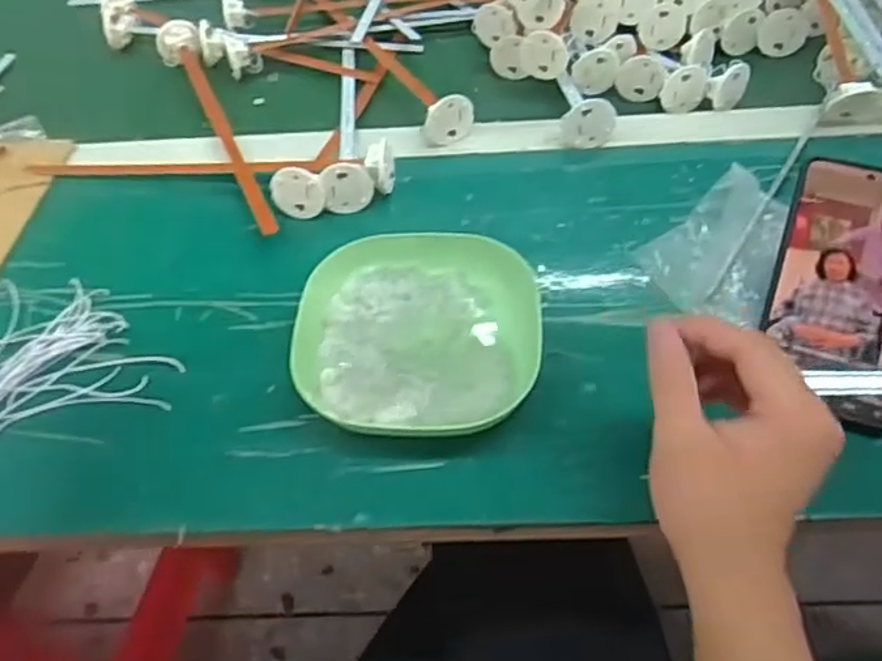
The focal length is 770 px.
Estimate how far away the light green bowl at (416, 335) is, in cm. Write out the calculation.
Edge pixels: (290, 339), (543, 339)
Real size ≈ 15.2 cm
Apparent size = 543 - 290 = 253 px
Depth = focal length · real size / apparent size = 770 · 15.2 / 253 = 46.3 cm
